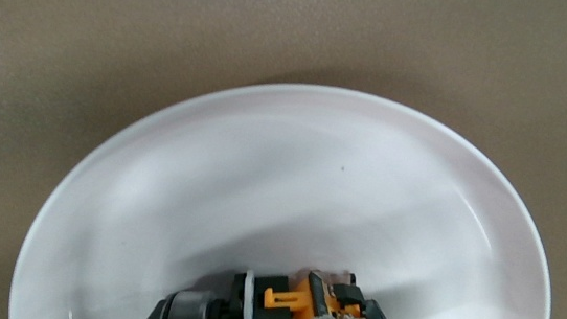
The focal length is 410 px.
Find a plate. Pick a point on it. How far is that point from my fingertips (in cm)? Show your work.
Where the fingertips would meet: pixel (268, 314), depth ≈ 16.4 cm
Plate: pixel (279, 180), depth ≈ 13.5 cm
Forward = object depth − fingertip depth = 13.5 − 16.4 = -2.9 cm
Right of the fingertips ≈ 0.6 cm
Down from the fingertips ≈ -5.5 cm
Total distance = √(forward² + right² + down²) = √((-2.9)² + 0.6² + (-5.5)²) = 6.2 cm
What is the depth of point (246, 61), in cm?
12.8
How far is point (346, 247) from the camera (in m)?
0.14
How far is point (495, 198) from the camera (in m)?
0.13
